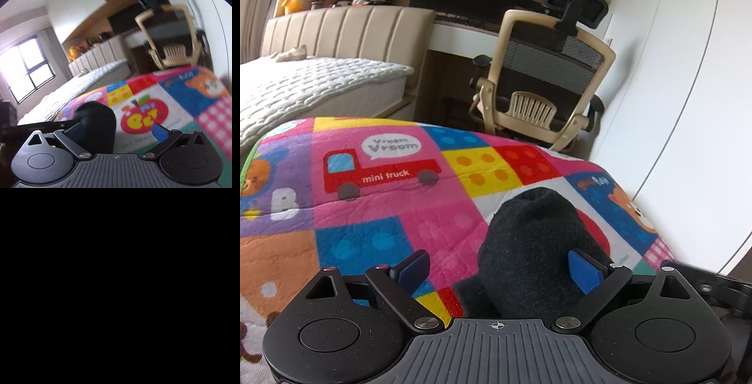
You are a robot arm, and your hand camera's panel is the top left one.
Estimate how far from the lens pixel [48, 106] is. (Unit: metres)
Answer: I'd say 0.964 metres.
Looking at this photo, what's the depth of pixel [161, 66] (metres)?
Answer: I'd say 0.873 metres.
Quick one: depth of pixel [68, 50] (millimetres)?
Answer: Roughly 2075 millimetres from the viewpoint.
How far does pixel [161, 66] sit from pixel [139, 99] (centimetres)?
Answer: ~68.5 centimetres
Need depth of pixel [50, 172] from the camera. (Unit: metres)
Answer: Looks like 0.036 metres.
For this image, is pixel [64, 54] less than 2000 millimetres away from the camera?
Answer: No
